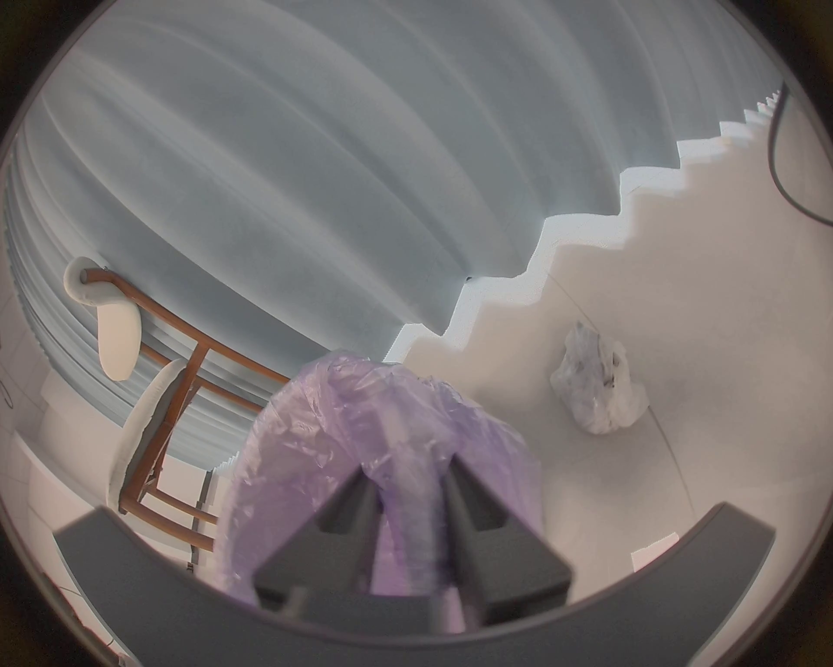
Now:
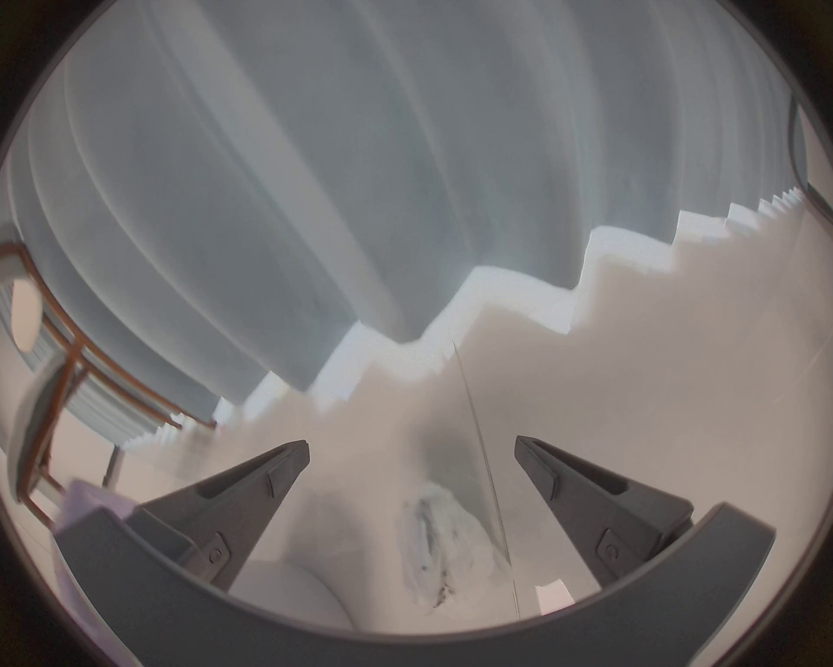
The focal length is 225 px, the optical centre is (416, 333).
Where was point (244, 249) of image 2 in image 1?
[393, 228]
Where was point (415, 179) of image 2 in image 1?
[502, 163]
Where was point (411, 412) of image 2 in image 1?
[534, 319]
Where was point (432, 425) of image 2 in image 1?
[553, 321]
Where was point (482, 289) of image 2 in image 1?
[554, 233]
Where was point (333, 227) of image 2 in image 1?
[473, 196]
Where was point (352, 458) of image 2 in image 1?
[500, 362]
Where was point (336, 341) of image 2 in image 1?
[457, 292]
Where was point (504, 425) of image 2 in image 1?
[601, 305]
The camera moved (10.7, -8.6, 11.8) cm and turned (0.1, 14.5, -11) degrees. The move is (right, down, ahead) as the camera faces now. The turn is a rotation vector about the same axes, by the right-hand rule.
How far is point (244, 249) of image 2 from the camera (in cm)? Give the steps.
Match in image 1: (393, 228)
Lens distortion: too large to triangulate
Depth by eye ≈ 20.9 cm
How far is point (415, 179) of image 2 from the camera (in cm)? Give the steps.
Match in image 1: (502, 163)
Lens distortion: too large to triangulate
Depth by eye ≈ 19.8 cm
